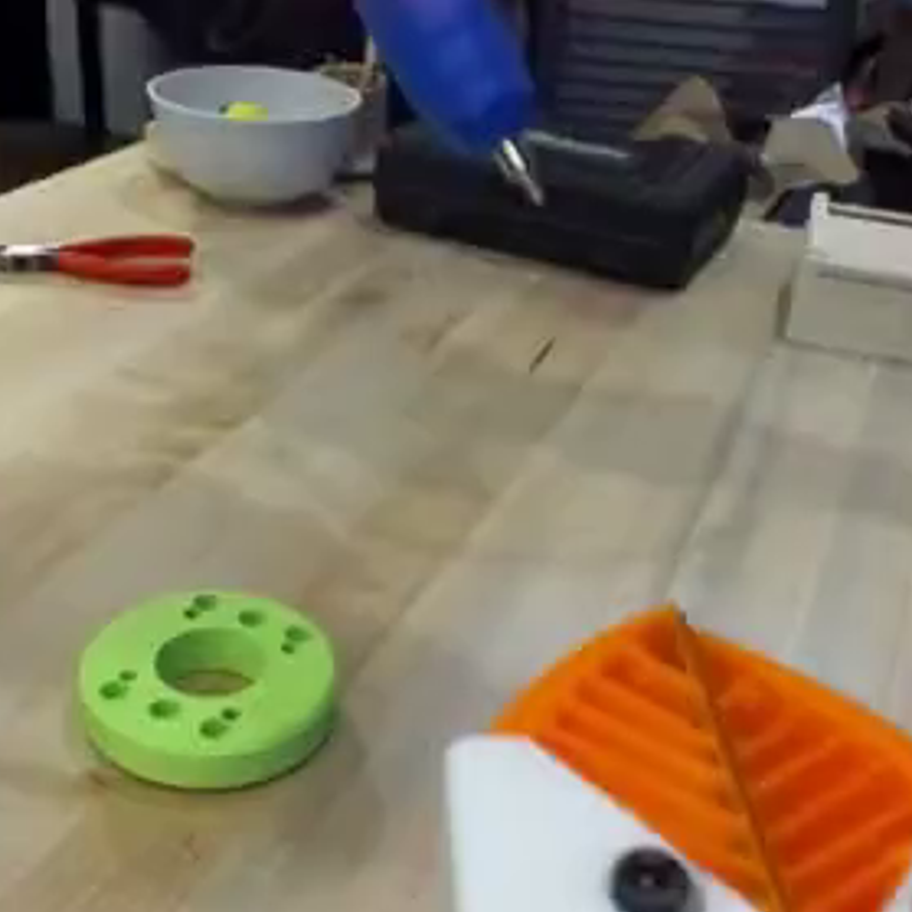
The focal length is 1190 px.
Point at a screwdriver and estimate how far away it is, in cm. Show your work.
Location: (449, 63)
Endpoints: (416, 112), (528, 75)
Apparent span = √((528 − 416)² + (112 − 75)²) = 118 px
Real span ≈ 4.2 cm
Distance = focal length × real span / apparent span = 1190 × 4.2 / 118 = 42.4 cm
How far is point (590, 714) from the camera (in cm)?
14.7
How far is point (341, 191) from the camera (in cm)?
91.2
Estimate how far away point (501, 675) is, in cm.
44.9
